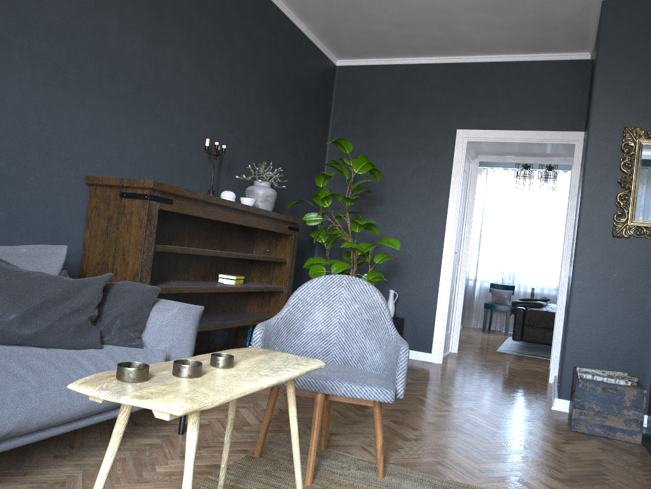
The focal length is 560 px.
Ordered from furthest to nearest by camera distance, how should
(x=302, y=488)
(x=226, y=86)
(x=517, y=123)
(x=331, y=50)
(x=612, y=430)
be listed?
(x=331, y=50)
(x=517, y=123)
(x=226, y=86)
(x=612, y=430)
(x=302, y=488)

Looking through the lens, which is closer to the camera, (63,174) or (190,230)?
(63,174)

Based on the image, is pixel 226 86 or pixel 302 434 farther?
pixel 226 86

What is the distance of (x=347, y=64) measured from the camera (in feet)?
19.7

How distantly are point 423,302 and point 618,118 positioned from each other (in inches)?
94.8

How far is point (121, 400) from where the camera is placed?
3.84 feet

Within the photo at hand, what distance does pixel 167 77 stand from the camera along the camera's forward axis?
358 centimetres

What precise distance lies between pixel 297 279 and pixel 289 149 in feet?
4.30

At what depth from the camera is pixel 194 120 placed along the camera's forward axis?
3874 millimetres

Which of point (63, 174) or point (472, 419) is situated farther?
point (472, 419)

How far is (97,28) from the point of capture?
9.92 feet

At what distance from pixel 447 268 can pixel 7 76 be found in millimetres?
4016

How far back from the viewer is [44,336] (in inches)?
81.9

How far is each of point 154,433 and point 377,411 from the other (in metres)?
1.03

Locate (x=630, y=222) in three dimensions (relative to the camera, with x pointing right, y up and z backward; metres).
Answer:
(2.10, 0.21, -3.88)

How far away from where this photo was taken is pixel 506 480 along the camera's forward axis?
97.4 inches

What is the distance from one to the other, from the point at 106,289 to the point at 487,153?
4.82 metres

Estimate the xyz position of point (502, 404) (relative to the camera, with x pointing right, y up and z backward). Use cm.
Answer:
(125, -106, -397)

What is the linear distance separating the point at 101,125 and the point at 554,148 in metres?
4.31

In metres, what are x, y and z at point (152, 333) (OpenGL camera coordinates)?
(-0.76, -0.35, -2.47)

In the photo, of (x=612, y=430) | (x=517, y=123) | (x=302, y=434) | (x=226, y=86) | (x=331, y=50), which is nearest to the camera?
(x=302, y=434)

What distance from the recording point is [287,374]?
5.13 feet

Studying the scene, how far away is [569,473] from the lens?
105 inches
